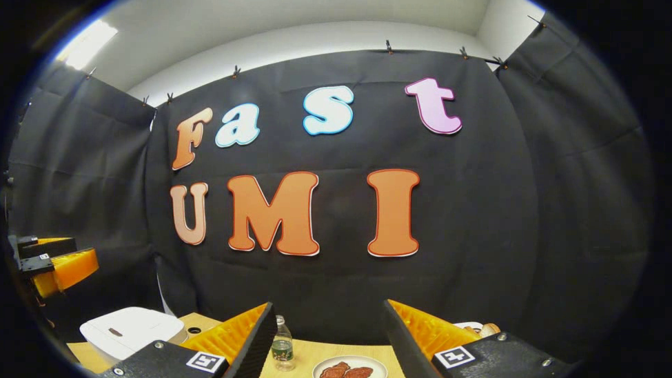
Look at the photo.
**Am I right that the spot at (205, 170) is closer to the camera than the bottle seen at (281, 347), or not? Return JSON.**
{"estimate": false}

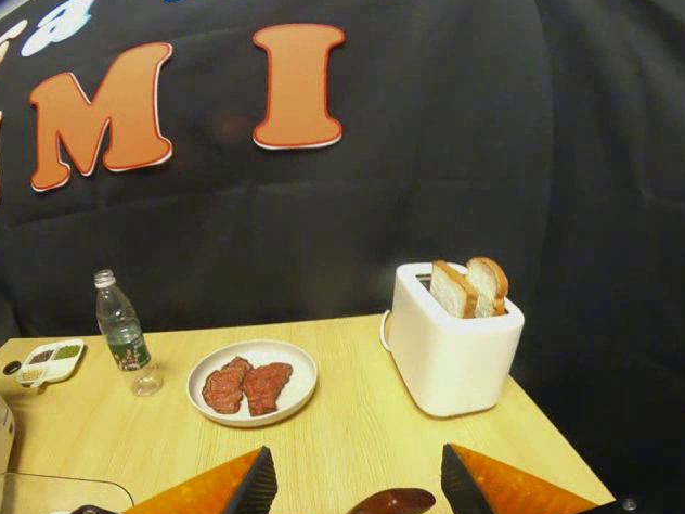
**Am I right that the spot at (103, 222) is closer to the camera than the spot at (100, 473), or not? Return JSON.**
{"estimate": false}

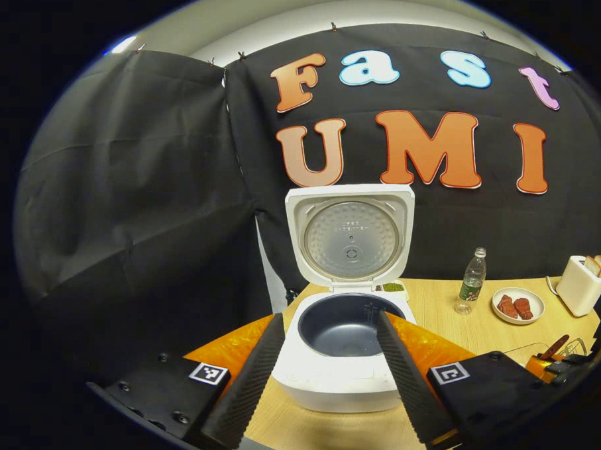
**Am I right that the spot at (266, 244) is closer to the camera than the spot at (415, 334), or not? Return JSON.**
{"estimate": false}

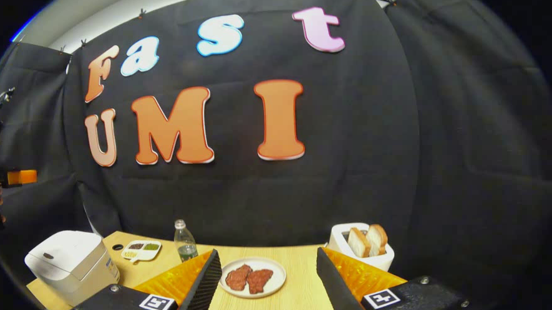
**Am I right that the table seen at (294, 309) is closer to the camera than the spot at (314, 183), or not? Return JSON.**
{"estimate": true}

